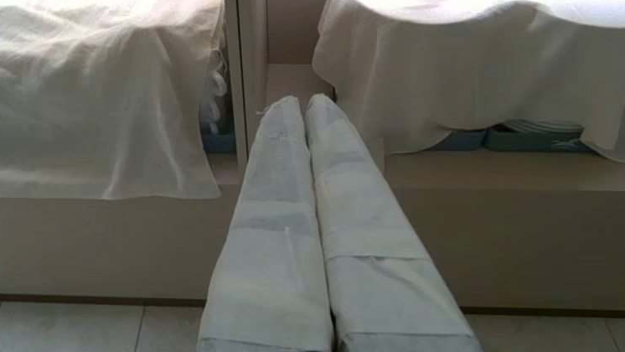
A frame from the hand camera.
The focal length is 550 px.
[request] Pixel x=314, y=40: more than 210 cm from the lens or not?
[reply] No.
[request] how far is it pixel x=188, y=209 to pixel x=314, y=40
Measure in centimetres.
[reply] 43.1 cm or so.
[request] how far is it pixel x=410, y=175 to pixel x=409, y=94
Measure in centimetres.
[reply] approx 14.1 cm
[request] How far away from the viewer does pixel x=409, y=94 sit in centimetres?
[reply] 87.0 cm.
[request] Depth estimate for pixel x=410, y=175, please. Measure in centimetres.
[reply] It's 93.0 cm away.
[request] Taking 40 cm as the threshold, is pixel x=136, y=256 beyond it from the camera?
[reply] Yes.
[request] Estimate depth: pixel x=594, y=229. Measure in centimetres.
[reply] I'd estimate 99.9 cm.
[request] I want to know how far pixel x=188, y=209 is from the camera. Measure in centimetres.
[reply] Roughly 94.3 cm from the viewpoint.
